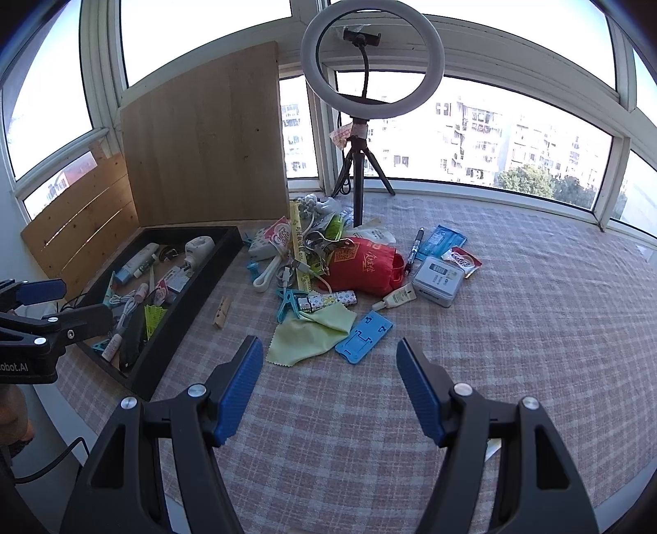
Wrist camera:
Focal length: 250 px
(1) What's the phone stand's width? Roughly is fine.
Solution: around 4 centimeters
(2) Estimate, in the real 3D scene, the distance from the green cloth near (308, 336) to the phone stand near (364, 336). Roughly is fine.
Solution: around 7 centimeters
